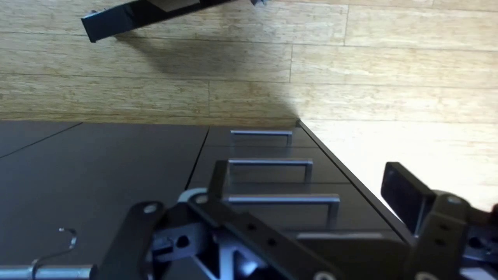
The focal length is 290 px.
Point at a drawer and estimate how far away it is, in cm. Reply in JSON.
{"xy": [223, 136], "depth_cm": 86.6}
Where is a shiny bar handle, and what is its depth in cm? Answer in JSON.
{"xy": [262, 161], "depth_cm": 59.0}
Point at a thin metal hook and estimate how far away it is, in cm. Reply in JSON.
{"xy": [35, 263], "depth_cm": 27.3}
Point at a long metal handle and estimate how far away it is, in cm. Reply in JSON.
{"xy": [286, 133], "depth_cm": 82.6}
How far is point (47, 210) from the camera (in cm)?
43.1
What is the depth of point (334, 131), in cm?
113.9
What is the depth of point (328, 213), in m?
0.444
